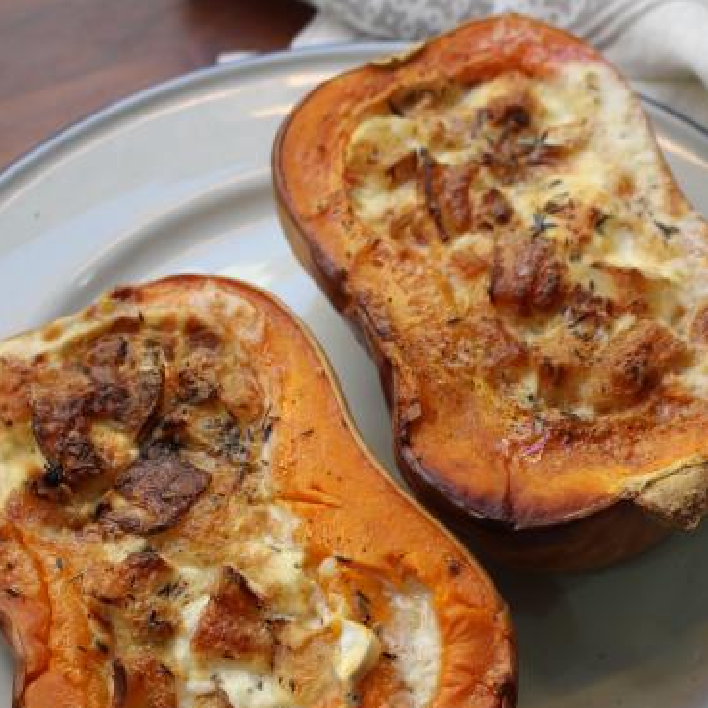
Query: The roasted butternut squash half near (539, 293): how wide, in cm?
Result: 9.2
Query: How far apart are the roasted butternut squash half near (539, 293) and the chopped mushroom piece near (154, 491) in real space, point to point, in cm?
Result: 10.9
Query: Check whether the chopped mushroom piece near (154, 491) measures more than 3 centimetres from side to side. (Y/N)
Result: N
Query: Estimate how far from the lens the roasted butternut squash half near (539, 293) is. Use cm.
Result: 48.5
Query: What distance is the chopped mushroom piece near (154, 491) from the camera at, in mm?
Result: 458
